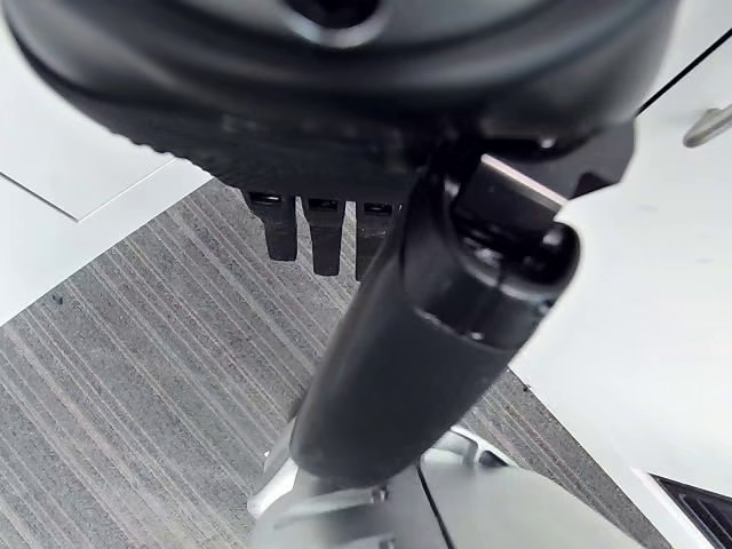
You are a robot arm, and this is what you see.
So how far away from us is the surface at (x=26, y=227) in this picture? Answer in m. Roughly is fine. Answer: 0.46m
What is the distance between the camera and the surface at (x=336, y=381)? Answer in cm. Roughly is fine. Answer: 7cm
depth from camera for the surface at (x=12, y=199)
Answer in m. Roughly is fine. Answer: 0.42m
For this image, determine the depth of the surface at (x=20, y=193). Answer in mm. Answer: 420mm
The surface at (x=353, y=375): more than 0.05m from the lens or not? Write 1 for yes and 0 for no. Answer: 1
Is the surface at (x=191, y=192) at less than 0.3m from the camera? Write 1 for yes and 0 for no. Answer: 0
